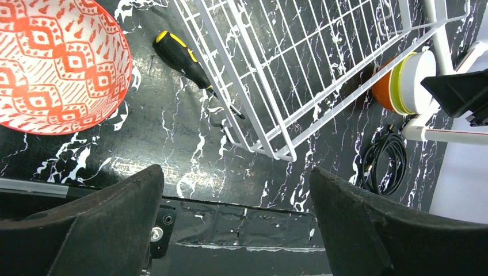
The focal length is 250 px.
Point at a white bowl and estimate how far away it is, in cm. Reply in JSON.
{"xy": [419, 67], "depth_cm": 41.2}
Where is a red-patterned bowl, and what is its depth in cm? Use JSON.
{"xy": [67, 60], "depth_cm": 23.0}
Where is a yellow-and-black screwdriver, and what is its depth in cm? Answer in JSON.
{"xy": [176, 56], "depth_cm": 28.8}
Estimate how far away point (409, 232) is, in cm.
6.2
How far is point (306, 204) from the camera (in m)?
0.457
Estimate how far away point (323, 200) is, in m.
0.124
